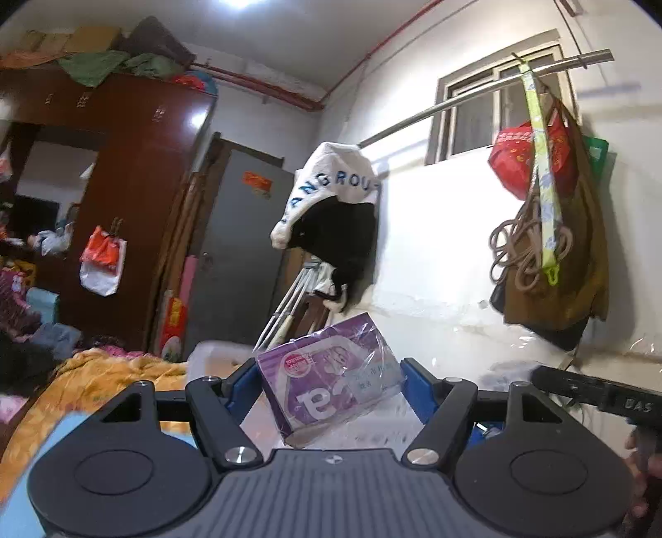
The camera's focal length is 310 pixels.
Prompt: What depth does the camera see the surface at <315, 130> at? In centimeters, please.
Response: 299.8 cm

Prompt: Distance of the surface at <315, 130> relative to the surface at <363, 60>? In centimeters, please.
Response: 101.2 cm

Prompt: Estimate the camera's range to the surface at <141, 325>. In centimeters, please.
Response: 201.4 cm

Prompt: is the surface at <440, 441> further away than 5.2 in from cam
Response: no

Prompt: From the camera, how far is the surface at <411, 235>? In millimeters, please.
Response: 1285 mm

